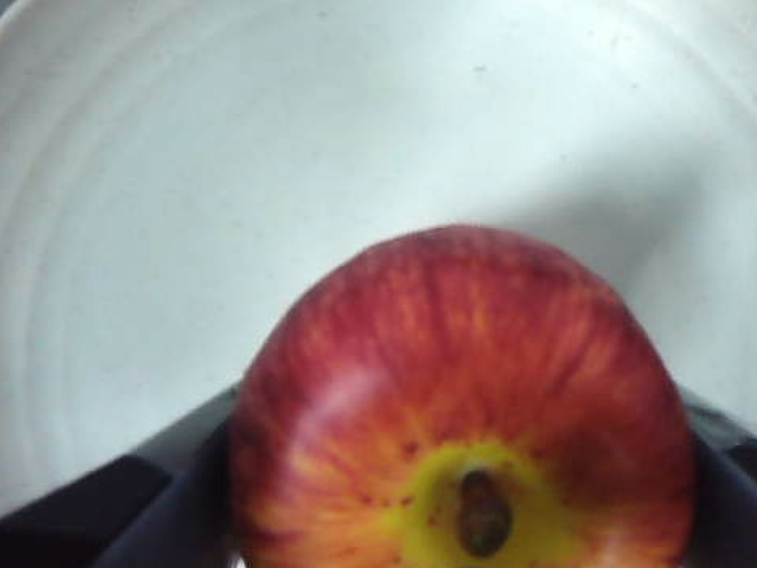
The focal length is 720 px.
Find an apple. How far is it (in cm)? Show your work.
Location: (462, 428)
Opposite edges: (232, 430), (689, 430)
Size in pixels = 689 - 232 = 457 px
Physical size ≈ 6.2 cm
Distance = focal length * physical size / size in pixels = 720 * 6.2 / 457 = 9.8 cm
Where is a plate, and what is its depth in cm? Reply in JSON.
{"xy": [251, 112], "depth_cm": 16.9}
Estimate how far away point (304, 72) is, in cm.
17.1
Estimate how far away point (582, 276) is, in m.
0.100
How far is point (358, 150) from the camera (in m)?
0.168
